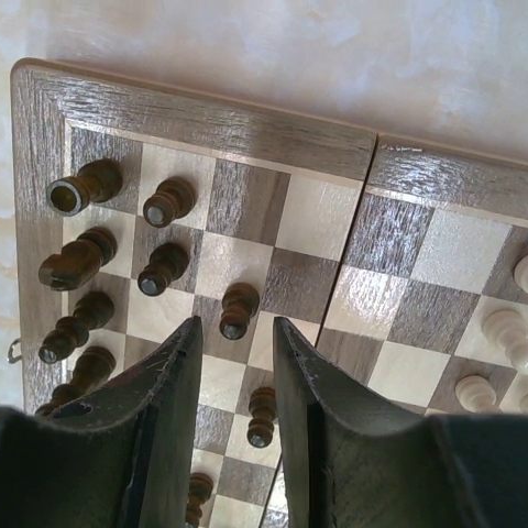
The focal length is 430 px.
When the gripper slides sideways to push the dark pawn near 92,312, which side of the gripper trails, right or left, from the camera's view? Right.
Suppose a sheet of paper hides the photo's left half. Would most of the chessboard near 388,268 be hidden? No.
Rotate the picture 90 degrees clockwise: which edge, bottom or top, is the chessboard near 388,268 now closer to? Bottom.
Which direction, right or left, do you sweep the dark pawn near 92,312 to get it closer to the gripper, as the camera sees it? Right.
